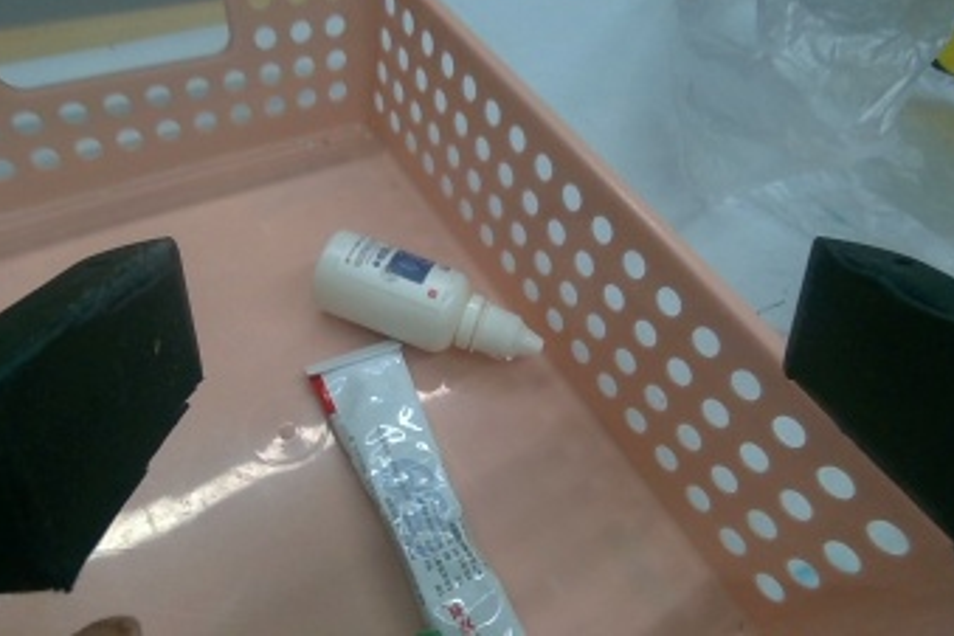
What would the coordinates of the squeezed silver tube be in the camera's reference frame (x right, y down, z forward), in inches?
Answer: -0.5, 2.4, 7.2
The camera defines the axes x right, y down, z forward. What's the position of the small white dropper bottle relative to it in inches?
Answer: -0.7, -0.1, 8.1
